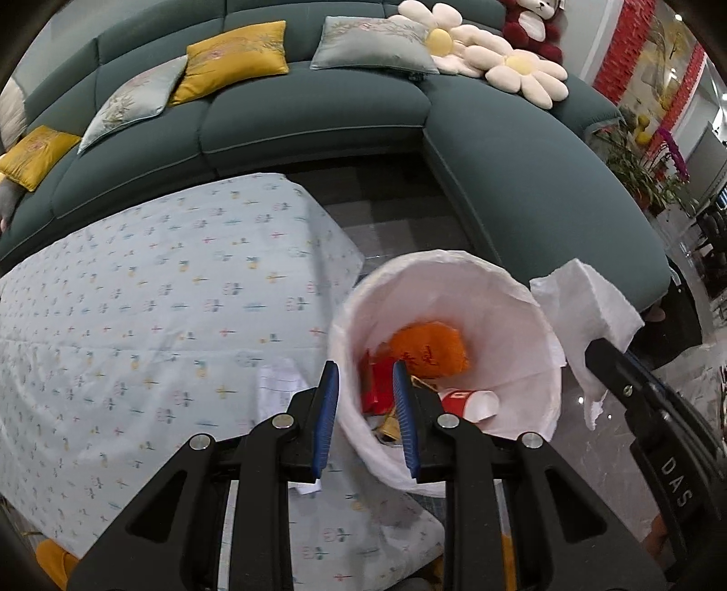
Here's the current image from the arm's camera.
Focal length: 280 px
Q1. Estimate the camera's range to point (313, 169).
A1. Around 1.039 meters.

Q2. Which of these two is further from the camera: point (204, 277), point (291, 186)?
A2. Point (291, 186).

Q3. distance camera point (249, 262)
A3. Around 0.307 meters.

